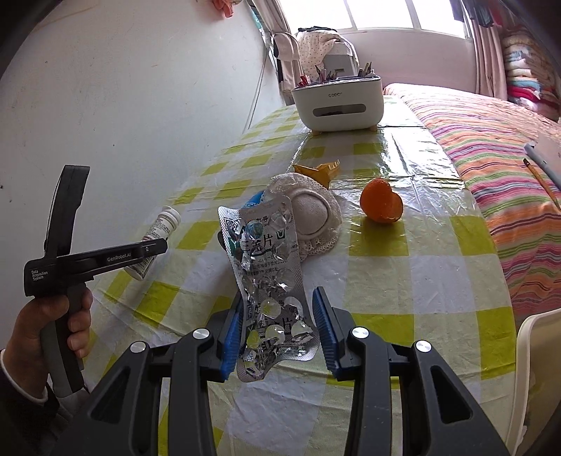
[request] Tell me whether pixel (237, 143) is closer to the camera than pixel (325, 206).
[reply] no
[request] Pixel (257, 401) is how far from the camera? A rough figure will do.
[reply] around 5 inches
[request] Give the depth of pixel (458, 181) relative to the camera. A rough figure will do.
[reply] around 8 inches
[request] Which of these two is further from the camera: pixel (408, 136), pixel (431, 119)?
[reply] pixel (431, 119)
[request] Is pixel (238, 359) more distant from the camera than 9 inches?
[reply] no
